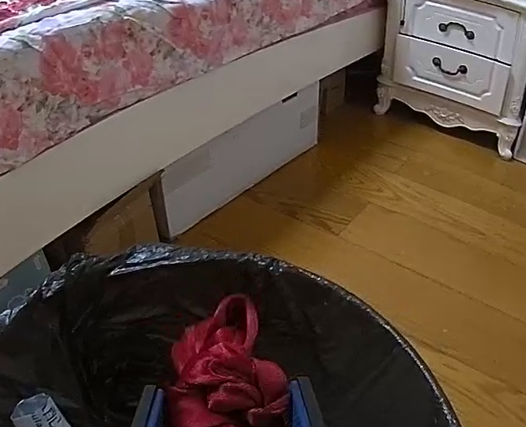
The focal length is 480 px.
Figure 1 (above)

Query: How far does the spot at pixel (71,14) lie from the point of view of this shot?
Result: about 27.2 in
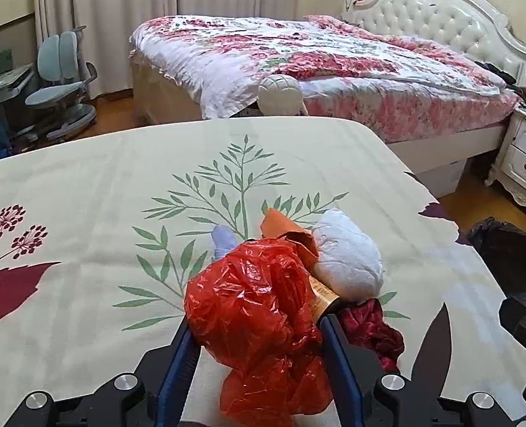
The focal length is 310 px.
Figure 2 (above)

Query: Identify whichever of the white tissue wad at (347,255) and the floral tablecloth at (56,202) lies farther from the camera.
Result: the floral tablecloth
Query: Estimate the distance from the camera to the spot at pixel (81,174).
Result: about 11.8 in
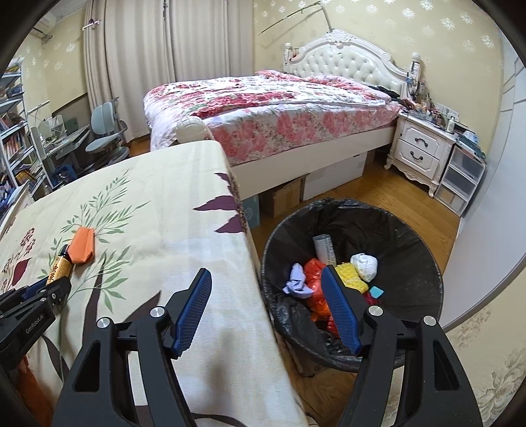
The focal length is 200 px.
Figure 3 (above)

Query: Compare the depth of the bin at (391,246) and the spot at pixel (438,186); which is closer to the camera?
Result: the bin at (391,246)
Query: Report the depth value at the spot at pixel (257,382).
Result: about 4.0 in
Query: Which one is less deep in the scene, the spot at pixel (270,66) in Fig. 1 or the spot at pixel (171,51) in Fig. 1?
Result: the spot at pixel (171,51) in Fig. 1
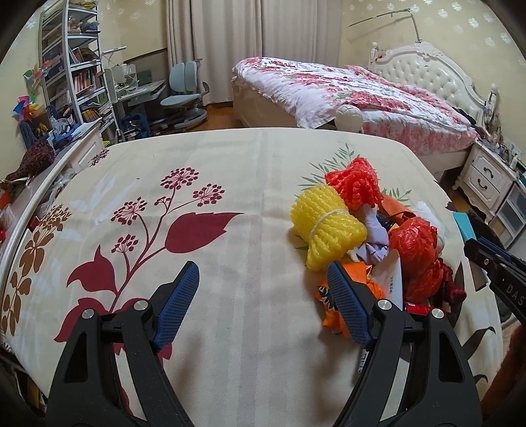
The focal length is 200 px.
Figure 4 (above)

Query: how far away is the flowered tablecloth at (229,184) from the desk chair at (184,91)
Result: about 92.9 in
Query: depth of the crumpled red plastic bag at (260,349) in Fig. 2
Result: about 3.7 in
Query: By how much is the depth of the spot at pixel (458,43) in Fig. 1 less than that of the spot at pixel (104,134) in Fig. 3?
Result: 9.2 in
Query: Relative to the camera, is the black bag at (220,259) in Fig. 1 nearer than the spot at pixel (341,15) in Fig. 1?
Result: yes
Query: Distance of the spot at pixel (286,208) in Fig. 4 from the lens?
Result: about 8.6 in
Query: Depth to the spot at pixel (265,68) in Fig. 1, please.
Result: about 44.6 in
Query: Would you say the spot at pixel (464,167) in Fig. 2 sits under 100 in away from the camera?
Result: yes
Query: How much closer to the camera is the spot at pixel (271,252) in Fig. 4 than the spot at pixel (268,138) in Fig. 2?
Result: 7.2 in
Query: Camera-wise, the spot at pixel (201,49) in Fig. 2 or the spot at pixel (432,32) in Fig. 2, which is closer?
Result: the spot at pixel (201,49) in Fig. 2
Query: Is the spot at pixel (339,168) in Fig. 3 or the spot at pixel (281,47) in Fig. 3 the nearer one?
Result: the spot at pixel (339,168) in Fig. 3
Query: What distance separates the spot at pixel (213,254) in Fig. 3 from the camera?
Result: about 6.8 in
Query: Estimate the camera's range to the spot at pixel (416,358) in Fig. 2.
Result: about 6.0 in
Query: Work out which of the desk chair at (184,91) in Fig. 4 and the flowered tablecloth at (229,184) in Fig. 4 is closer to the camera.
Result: the flowered tablecloth
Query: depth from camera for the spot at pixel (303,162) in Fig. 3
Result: about 36.5 in
